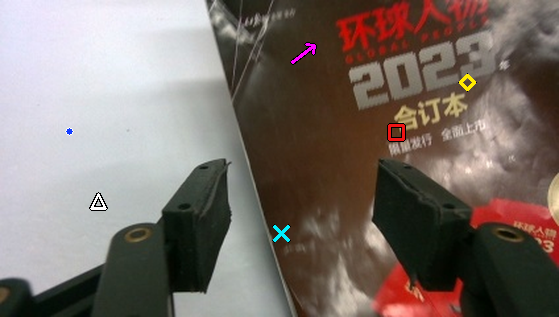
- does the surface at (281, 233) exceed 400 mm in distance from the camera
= nope
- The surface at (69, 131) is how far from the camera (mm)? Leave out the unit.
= 152
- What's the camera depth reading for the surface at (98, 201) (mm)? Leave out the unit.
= 141
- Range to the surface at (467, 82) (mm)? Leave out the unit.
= 153
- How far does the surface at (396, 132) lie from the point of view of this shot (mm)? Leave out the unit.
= 152
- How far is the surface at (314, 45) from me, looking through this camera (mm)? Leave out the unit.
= 147
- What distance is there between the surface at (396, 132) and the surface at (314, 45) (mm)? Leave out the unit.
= 63
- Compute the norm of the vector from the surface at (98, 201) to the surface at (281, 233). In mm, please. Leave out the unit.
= 94
